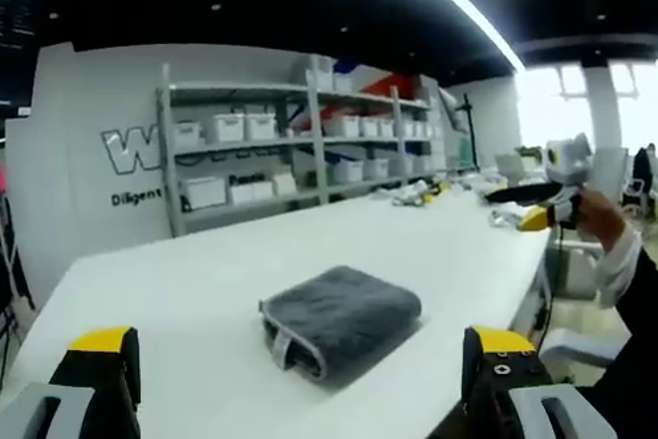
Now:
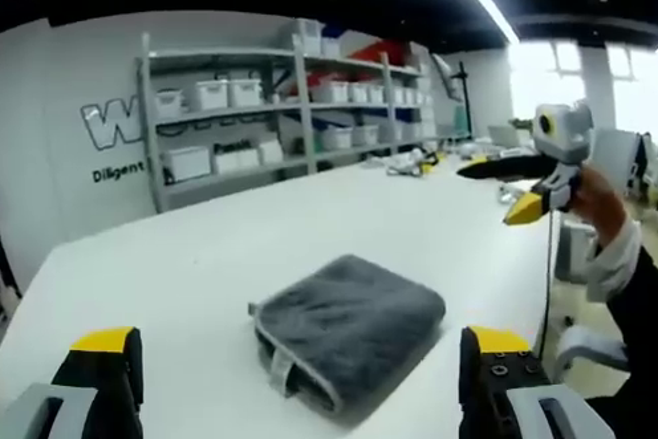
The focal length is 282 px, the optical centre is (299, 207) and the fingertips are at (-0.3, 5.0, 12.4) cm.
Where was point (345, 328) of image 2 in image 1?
[334, 313]
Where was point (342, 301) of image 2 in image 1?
[334, 296]
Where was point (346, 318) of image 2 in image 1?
[336, 307]
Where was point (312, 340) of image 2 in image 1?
[307, 321]
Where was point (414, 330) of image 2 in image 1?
[391, 318]
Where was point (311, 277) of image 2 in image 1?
[310, 281]
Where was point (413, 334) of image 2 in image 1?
[390, 320]
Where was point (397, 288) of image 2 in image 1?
[379, 289]
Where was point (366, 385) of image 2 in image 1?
[348, 354]
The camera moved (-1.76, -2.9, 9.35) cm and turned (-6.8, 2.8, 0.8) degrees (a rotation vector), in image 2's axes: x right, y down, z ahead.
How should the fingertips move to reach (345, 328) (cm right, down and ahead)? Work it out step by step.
In image 1: (334, 313)
Lens distortion: small
Without the rotation = (334, 313) rotated by (6.8, -2.8, -0.8) degrees = (320, 275)
Shift in y = 275 − 328 = -53 px
Pixels from centre = 275 − 207 = 68 px
Depth = (focal length × move down − pixels from centre × move ahead) / shift = (282 × (-2.9) − 68 × 9.35) / (-53) = (-817.8 − 635.8) / (-53) = -1453.6 / (-53) = 27.4 cm
Right of the camera ≈ 4.8 cm
Down from the camera ≈ 12.6 cm
Offset = (right, down, depth) − fingertips = (4.8, 12.6, 27.4) − (-0.3, 5.0, 12.4) = (5.1, 7.6, 15.0) cm
Is that point where the fingertips would close? no
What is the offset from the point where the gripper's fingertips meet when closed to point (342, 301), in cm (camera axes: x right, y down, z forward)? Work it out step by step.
In image 1: (334, 296)
Lens distortion: small
Without the rotation = (334, 296) rotated by (6.8, -2.8, -0.8) degrees = (320, 260)
Shift in y = 260 − 301 = -41 px
Pixels from centre = 260 − 207 = 53 px
Depth = (focal length × move down − pixels from centre × move ahead) / shift = (282 × (-2.9) − 53 × 9.35) / (-41) = (-817.8 − 495.55) / (-41) = -1313.35 / (-41) = 32.0 cm
Right of the camera ≈ 5.1 cm
Down from the camera ≈ 11.2 cm
Offset = (right, down, depth) − fingertips = (5.1, 11.2, 32.0) − (-0.3, 5.0, 12.4) = (5.4, 6.2, 19.6) cm
Is that point where the fingertips would close? no
